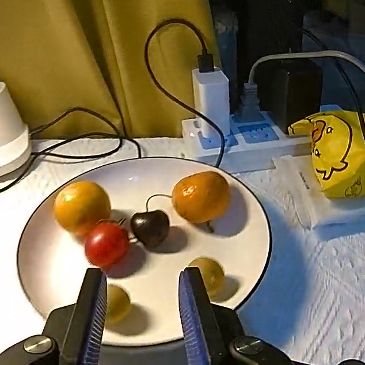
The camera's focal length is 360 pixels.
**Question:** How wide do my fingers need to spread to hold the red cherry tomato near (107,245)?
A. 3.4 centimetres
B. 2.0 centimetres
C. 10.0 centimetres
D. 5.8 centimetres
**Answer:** A

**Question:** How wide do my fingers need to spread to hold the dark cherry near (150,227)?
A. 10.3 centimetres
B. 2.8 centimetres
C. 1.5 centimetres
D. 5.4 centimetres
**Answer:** B

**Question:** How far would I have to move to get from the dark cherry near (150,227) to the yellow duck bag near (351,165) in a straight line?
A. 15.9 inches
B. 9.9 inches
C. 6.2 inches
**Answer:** C

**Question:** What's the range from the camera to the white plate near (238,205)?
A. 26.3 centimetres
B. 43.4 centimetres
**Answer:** A

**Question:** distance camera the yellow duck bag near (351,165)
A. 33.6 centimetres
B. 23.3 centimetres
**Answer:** B

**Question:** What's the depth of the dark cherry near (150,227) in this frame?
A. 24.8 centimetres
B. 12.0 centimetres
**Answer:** A

